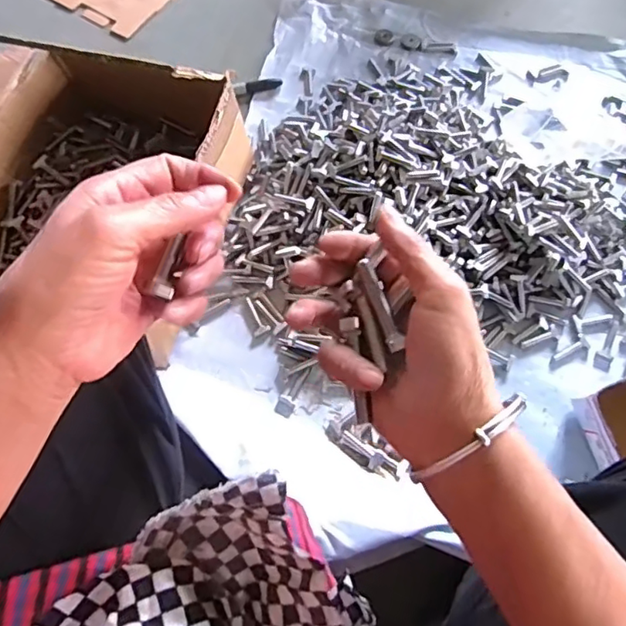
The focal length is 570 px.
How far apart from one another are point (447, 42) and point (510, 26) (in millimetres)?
118

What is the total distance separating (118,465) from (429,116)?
637 mm

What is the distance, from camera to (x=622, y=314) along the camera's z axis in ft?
2.395

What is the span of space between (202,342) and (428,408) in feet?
1.724

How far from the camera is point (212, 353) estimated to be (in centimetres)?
74.7

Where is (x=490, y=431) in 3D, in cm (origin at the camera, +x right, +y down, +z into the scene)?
(7.8, 5.0, 24.9)

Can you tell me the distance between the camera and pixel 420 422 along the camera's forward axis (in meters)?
0.262

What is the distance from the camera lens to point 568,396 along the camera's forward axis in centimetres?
69.9

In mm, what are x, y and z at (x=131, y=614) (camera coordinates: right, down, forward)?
(-83, 139, 294)

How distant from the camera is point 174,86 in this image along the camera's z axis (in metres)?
0.776

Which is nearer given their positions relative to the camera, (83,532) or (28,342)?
(28,342)

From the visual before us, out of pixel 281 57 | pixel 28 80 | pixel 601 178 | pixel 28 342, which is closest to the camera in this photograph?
pixel 28 342

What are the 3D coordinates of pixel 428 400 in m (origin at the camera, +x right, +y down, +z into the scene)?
(0.053, 0.038, 0.259)

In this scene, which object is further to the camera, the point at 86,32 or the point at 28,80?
the point at 86,32

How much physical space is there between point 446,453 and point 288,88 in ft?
2.456

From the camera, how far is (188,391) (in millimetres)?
696

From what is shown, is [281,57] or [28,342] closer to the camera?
[28,342]

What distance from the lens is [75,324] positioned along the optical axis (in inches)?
9.32

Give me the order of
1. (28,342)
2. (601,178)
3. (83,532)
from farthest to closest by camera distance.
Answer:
1. (601,178)
2. (83,532)
3. (28,342)

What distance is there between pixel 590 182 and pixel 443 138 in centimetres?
23.3

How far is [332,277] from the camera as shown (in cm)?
31.3

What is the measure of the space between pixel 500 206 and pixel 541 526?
0.553m

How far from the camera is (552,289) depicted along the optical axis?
0.730 metres
